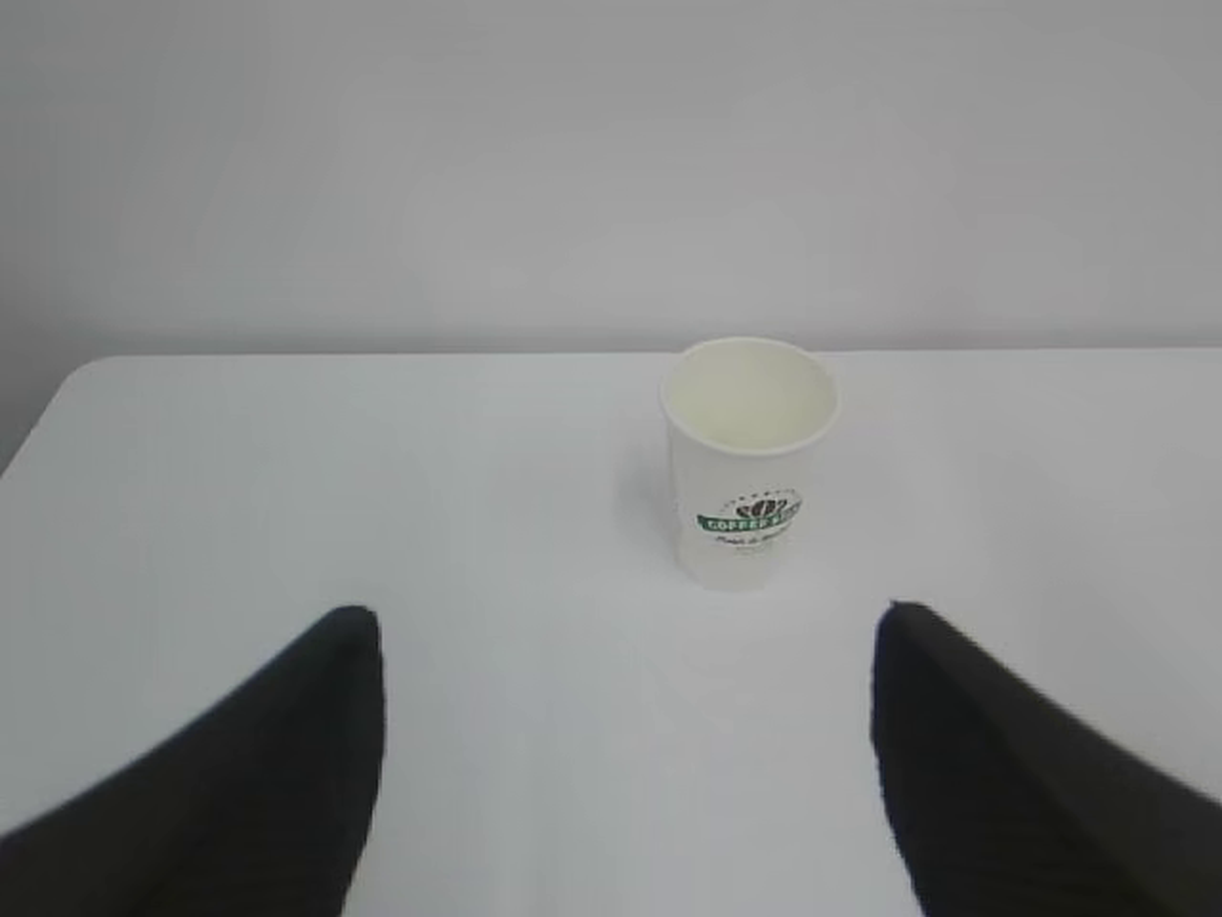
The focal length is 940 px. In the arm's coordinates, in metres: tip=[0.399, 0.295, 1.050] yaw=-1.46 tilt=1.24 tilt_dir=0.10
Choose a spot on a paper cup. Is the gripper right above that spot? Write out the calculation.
Paper cup: pixel (749, 459)
Where the gripper would land: below the picture
Gap right in the picture ≈ 0.068 m
Gap up in the picture ≈ 0.251 m
Picture right, in the arm's axes = (cos(yaw), sin(yaw)) = (cos(-1.46), sin(-1.46)) = (0.111, -0.994)
Picture up, in the arm's axes = (-sin(yaw), cos(yaw)) = (0.994, 0.111)
Move = gap right × picture right + gap up × picture up = 0.068 × (0.111, -0.994) + 0.251 × (0.994, 0.111) = (0.257, -0.040) m
Goal = tip + move = (0.399, 0.295) + (0.257, -0.040) = (0.656, 0.255) m
Distance to move = √(0.257² + (-0.040)²) = 0.260 m
Lined up (within 0.02 m)? 0.260 ≥ 0.02, so no
